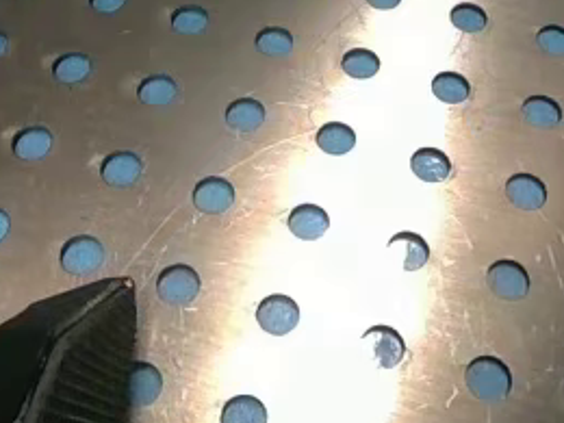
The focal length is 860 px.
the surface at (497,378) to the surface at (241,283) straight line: 36 mm
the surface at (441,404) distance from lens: 108 mm
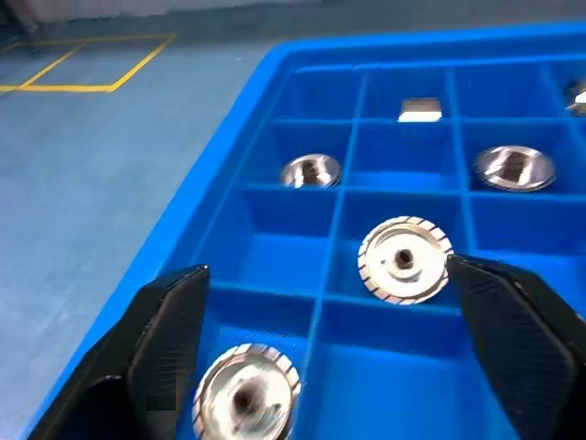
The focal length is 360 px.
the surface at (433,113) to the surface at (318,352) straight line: 148 mm
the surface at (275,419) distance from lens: 120 mm
